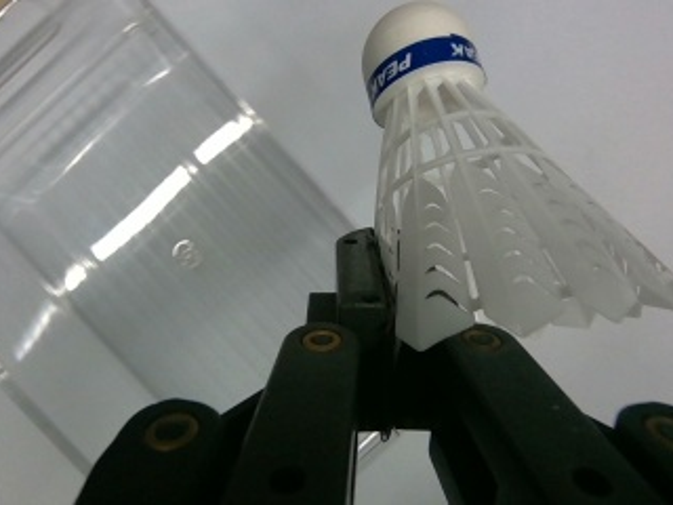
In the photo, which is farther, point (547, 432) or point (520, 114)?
point (520, 114)

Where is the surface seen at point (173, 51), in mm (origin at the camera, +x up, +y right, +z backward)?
(117, -95, -265)

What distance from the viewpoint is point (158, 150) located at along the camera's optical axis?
266 millimetres

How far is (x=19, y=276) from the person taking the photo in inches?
10.51

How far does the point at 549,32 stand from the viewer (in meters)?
0.27

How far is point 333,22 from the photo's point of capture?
0.873 feet

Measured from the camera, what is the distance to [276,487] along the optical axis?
4.9cm

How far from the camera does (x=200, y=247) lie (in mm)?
268

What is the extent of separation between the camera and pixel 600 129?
10.63 inches

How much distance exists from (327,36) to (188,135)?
0.327 ft

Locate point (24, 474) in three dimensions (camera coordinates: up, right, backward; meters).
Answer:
(-0.133, -0.188, -0.270)

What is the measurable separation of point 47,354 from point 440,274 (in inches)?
10.76

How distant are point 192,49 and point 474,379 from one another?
0.26 meters

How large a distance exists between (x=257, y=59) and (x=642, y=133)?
232mm

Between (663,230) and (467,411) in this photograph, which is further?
(663,230)

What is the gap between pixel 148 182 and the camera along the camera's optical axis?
266 mm

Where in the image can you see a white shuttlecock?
(476, 211)

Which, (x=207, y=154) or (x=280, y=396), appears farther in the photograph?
(x=207, y=154)

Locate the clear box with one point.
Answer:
(45,261)
